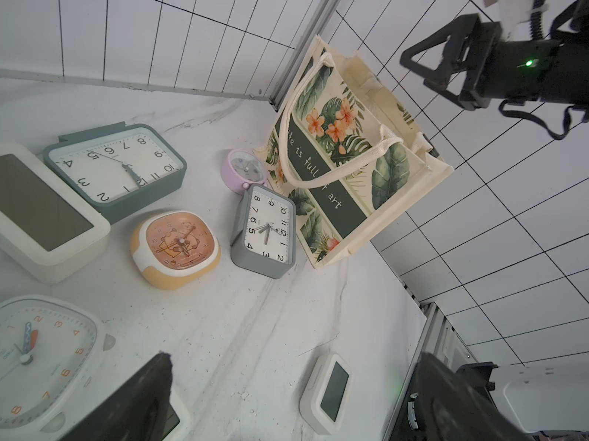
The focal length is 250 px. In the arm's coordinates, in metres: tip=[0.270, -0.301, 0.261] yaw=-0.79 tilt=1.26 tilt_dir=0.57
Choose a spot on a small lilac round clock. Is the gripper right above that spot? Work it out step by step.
Small lilac round clock: pixel (242, 168)
Where the gripper would land: (154, 422)
Offset right in the image ≈ 0.027 m
Offset up in the image ≈ 0.353 m
Image right, in the arm's axes = (cos(yaw), sin(yaw)) = (cos(-0.79), sin(-0.79)) = (0.704, -0.710)
Image up, in the arm's axes = (-sin(yaw), cos(yaw)) = (0.710, 0.704)
Move = offset right × image right + offset up × image up = 0.027 × (0.704, -0.710) + 0.353 × (0.710, 0.704) = (0.270, 0.229) m
Target = tip + move = (0.270, -0.301) + (0.270, 0.229) = (0.540, -0.072) m
Distance to move = √(0.270² + 0.229²) = 0.354 m
Lined up (within 0.02 m)? 0.354 ≥ 0.02, so no
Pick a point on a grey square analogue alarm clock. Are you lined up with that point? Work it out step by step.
Grey square analogue alarm clock: pixel (116, 162)
Where the gripper would land: (154, 422)
Offset right in the image ≈ -0.141 m
Offset up in the image ≈ 0.252 m
Image right, in the arm's axes = (cos(yaw), sin(yaw)) = (cos(-0.79), sin(-0.79)) = (0.704, -0.710)
Image up, in the arm's axes = (-sin(yaw), cos(yaw)) = (0.710, 0.704)
Move = offset right × image right + offset up × image up = -0.141 × (0.704, -0.710) + 0.252 × (0.710, 0.704) = (0.080, 0.278) m
Target = tip + move = (0.270, -0.301) + (0.080, 0.278) = (0.350, -0.023) m
Distance to move = √(0.080² + 0.278²) = 0.289 m
Lined up (within 0.02 m)? 0.289 ≥ 0.02, so no
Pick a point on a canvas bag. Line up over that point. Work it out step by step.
Canvas bag: pixel (350, 158)
Where the gripper would land: (154, 422)
Offset right in the image ≈ 0.149 m
Offset up in the image ≈ 0.303 m
Image right, in the arm's axes = (cos(yaw), sin(yaw)) = (cos(-0.79), sin(-0.79)) = (0.704, -0.710)
Image up, in the arm's axes = (-sin(yaw), cos(yaw)) = (0.710, 0.704)
Move = offset right × image right + offset up × image up = 0.149 × (0.704, -0.710) + 0.303 × (0.710, 0.704) = (0.320, 0.108) m
Target = tip + move = (0.270, -0.301) + (0.320, 0.108) = (0.590, -0.193) m
Distance to move = √(0.320² + 0.108²) = 0.338 m
Lined up to begin with (within 0.02 m)? 0.338 ≥ 0.02, so no
